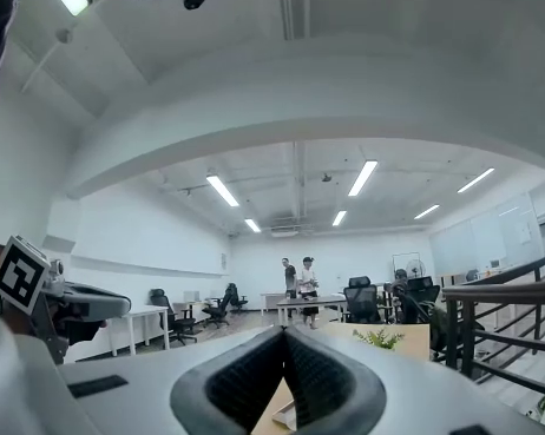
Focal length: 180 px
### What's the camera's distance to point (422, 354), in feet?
1.6 feet

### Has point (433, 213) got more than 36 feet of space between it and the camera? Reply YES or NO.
NO

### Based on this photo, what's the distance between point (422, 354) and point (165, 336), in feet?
11.6 feet

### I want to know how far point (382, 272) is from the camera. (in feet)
17.0 feet

